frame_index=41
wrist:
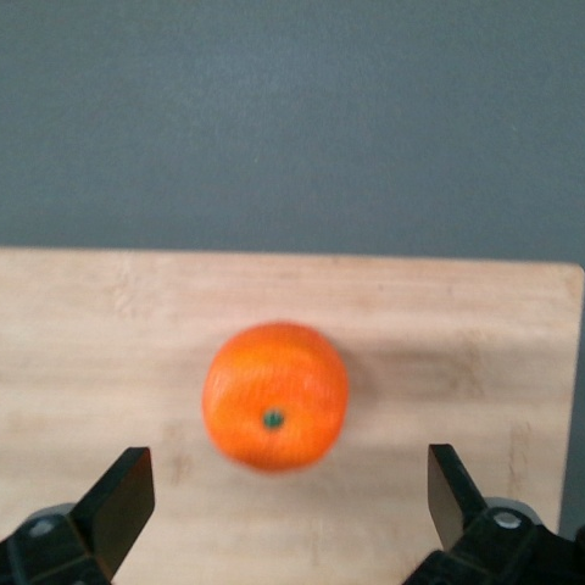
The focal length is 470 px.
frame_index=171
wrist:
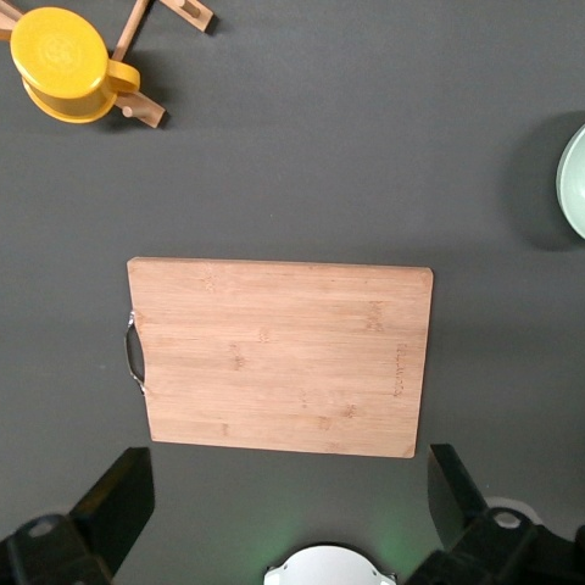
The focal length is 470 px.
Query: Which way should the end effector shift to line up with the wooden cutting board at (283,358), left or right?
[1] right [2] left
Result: [2]
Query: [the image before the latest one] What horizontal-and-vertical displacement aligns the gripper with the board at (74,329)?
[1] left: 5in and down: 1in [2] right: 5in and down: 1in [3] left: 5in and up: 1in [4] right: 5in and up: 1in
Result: [3]
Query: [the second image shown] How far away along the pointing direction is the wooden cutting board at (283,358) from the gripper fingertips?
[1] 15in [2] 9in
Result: [1]
